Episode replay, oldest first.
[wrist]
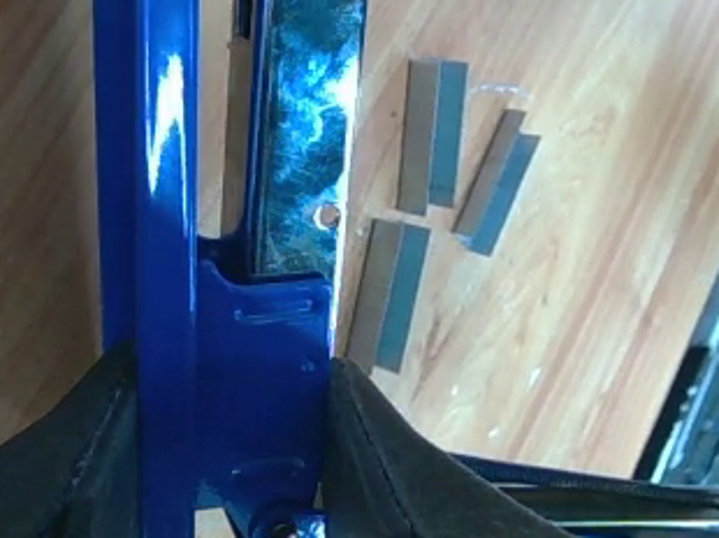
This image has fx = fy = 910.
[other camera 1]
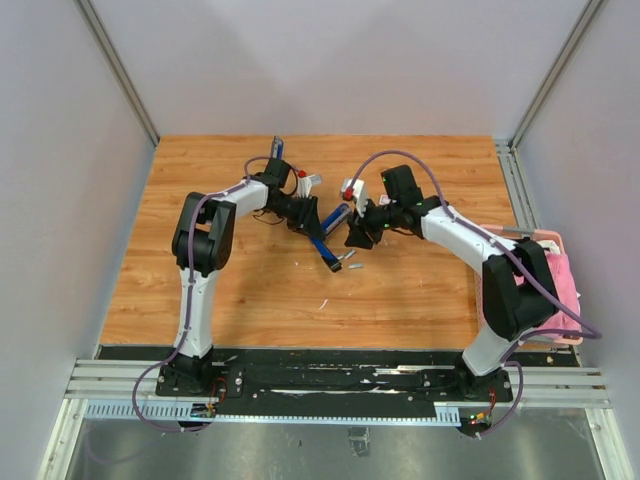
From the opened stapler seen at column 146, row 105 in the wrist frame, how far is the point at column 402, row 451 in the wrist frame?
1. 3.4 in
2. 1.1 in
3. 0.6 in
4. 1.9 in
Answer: 4
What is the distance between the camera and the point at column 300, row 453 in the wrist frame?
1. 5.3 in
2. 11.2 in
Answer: 1
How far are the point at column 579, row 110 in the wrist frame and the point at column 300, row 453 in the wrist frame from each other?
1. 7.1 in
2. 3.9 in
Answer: 1
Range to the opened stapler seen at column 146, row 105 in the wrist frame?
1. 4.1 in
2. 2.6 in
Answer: 1
